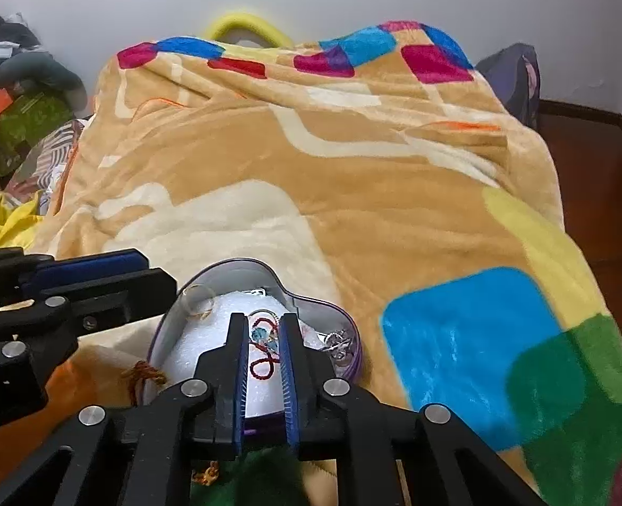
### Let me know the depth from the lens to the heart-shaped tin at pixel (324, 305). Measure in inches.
6.0 in

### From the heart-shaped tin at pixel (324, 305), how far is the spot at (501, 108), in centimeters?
47.5 cm

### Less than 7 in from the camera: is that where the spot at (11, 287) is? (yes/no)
yes

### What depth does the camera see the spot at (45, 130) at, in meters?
1.144 m

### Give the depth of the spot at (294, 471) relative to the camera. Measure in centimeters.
12.0 cm

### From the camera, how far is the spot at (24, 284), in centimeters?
9.3 cm

